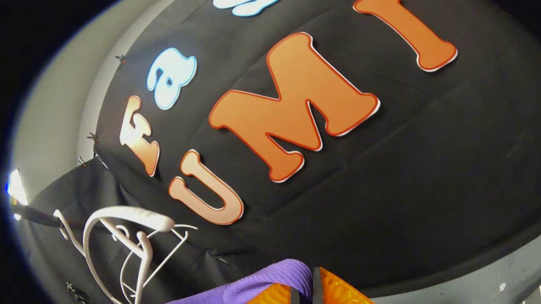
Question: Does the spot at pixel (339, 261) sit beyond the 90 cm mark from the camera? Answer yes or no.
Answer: no

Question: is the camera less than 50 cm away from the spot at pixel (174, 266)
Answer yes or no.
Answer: no

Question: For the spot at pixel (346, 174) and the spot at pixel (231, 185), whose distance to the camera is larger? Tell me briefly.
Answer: That would be the spot at pixel (231, 185).

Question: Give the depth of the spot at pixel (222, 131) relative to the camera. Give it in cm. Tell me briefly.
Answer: It's roughly 56.3 cm from the lens.

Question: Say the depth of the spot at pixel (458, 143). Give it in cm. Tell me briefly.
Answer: Somewhere near 36.7 cm.

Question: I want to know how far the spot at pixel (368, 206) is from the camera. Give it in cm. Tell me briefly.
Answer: Depth: 52.3 cm.

